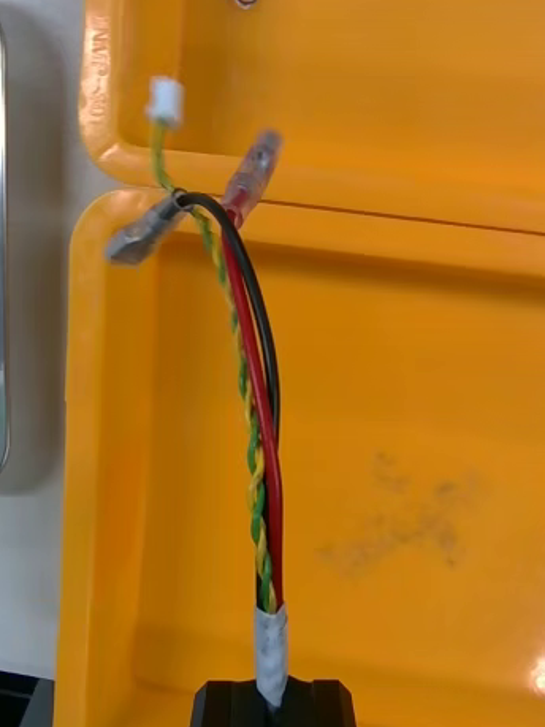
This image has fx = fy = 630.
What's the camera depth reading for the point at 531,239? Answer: Roughly 23.9cm
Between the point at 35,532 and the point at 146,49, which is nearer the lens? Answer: The point at 146,49
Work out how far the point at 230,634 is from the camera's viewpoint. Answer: Roughly 35.7cm
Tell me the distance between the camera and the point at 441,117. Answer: Roughly 29.5cm
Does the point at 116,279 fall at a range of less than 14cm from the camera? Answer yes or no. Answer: No
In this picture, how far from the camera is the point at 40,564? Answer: Roughly 36.8cm
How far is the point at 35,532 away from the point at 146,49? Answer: Roughly 26.6cm
